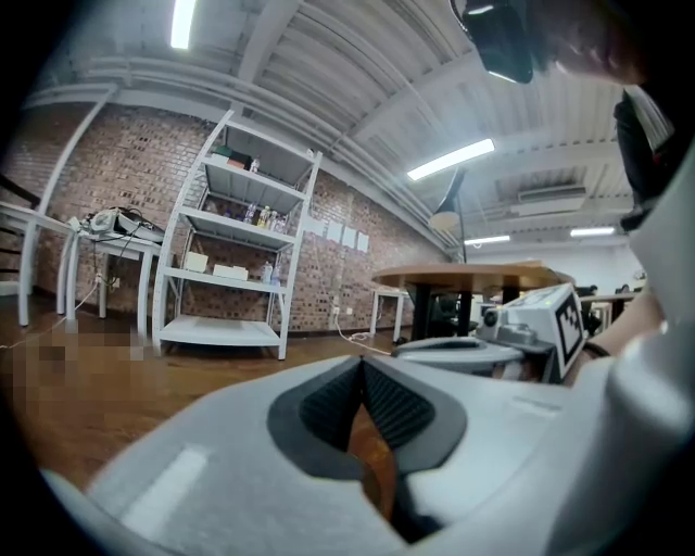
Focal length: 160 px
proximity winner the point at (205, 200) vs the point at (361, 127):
the point at (205, 200)
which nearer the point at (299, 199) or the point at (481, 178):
the point at (299, 199)
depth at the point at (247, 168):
1.0 m
